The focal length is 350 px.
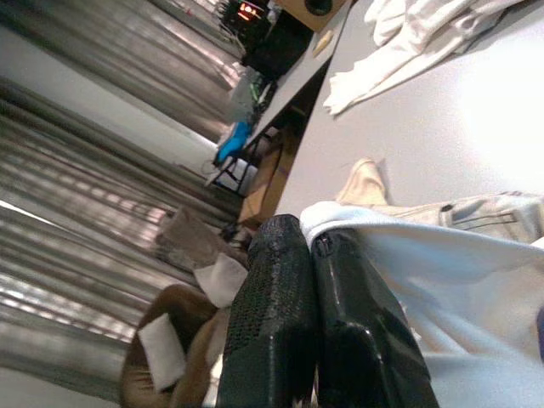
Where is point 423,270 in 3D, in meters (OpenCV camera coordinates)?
(0.044, 0.020, 0.102)

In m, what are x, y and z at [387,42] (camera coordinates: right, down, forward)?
(0.242, -0.351, 0.742)

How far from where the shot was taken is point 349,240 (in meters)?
0.08

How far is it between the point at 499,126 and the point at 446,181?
77mm

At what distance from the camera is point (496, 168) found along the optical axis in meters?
0.34

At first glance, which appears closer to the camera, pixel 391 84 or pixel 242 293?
pixel 242 293

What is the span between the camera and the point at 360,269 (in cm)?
7.0

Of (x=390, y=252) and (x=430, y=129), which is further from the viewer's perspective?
(x=430, y=129)

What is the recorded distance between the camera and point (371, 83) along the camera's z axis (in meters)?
0.68

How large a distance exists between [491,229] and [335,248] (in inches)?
8.57

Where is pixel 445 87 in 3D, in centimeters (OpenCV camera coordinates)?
(23.8, -16.3, 47.7)

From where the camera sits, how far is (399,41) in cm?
62.6

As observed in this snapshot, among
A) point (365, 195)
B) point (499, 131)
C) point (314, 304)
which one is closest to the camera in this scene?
point (314, 304)

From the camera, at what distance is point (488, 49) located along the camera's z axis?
43.6 centimetres

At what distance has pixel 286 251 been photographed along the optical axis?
0.08 metres

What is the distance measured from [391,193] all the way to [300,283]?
44.0 cm

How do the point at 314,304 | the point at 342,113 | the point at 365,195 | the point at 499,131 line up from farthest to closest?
the point at 342,113
the point at 365,195
the point at 499,131
the point at 314,304

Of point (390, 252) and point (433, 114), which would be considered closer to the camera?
point (390, 252)

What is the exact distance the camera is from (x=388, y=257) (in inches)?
3.79

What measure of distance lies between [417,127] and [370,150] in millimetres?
102

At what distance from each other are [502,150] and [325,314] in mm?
371

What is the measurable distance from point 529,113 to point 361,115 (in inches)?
14.07

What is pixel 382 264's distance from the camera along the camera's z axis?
97 mm
